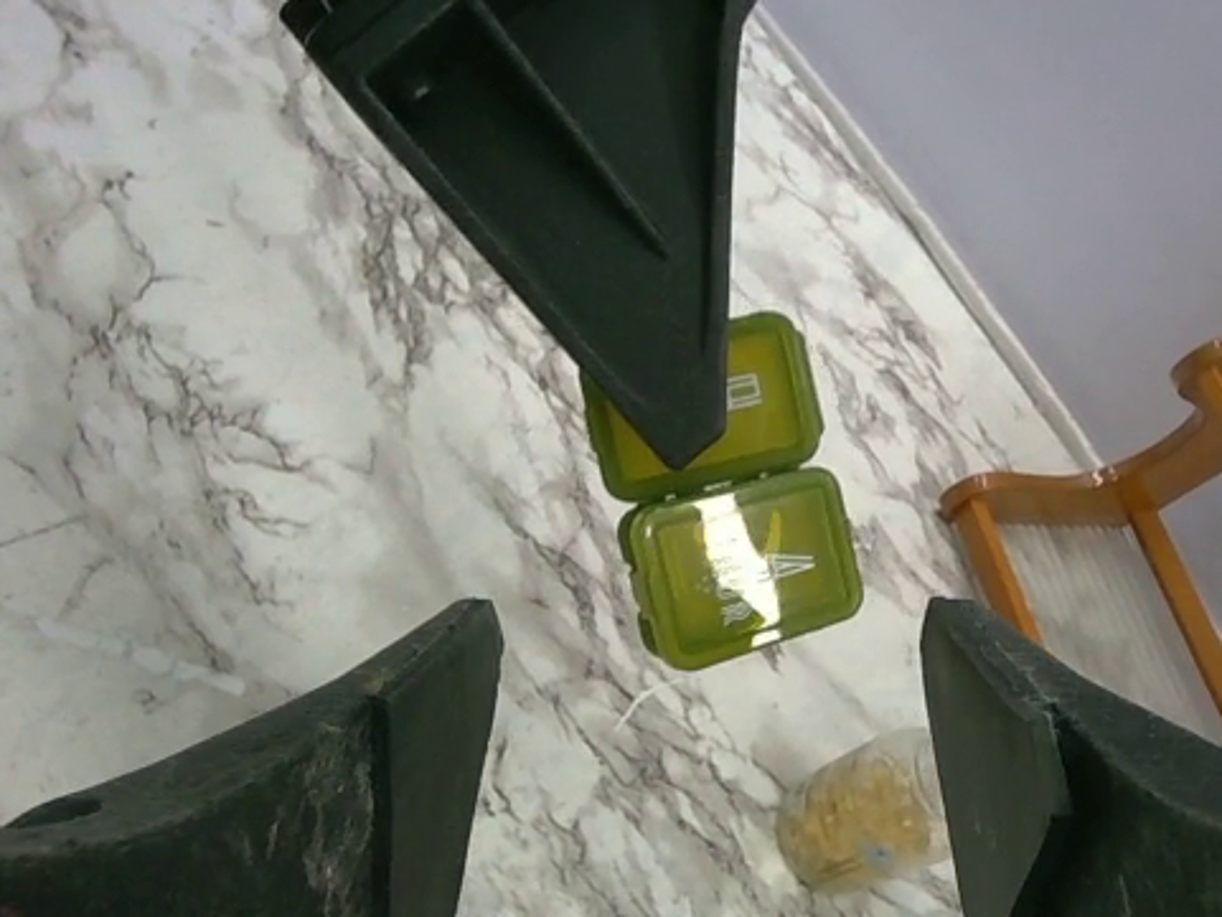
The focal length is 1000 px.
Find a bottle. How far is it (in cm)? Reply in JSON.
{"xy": [862, 824], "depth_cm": 36.8}
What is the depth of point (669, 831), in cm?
38.1
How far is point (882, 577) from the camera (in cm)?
51.7
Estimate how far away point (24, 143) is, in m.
0.381
